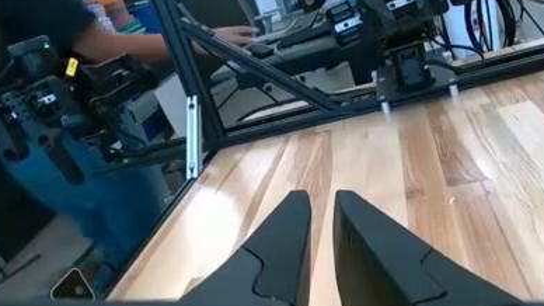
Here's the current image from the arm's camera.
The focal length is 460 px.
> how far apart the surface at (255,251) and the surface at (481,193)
17 inches
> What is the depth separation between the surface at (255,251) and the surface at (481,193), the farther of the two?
15 inches
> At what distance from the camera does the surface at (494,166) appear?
19 inches
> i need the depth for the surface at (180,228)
23 inches
